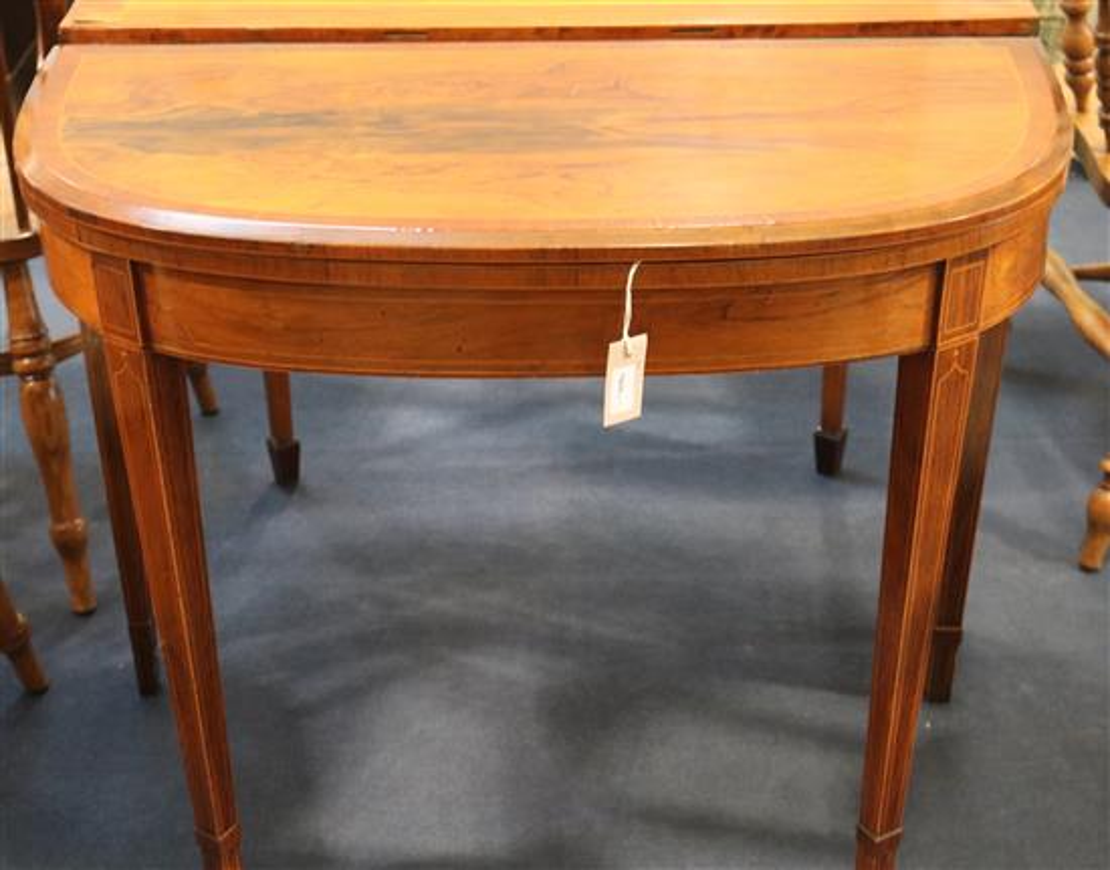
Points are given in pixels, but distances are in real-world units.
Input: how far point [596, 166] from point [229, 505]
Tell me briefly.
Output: A string stretched from point [596, 166] to point [229, 505] would measure 1.23m.
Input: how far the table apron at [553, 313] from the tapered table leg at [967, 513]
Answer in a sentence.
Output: A string stretched from the table apron at [553, 313] to the tapered table leg at [967, 513] would measure 0.77m.
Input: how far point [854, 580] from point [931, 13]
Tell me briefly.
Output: A string stretched from point [854, 580] to point [931, 13] would measure 0.84m.
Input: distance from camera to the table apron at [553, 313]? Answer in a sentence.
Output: Seen from the camera, the table apron at [553, 313] lies at a depth of 1.95m.
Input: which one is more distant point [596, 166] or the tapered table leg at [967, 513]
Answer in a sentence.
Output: Comparing point [596, 166] with the tapered table leg at [967, 513], the object at greater depth is the tapered table leg at [967, 513].
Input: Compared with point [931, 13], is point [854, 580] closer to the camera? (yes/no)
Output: No
